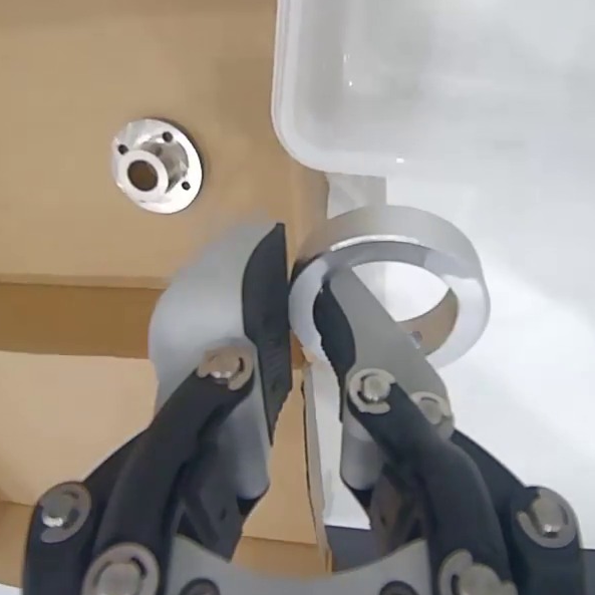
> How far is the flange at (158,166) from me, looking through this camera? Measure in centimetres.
26.4
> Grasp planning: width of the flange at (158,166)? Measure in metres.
0.051
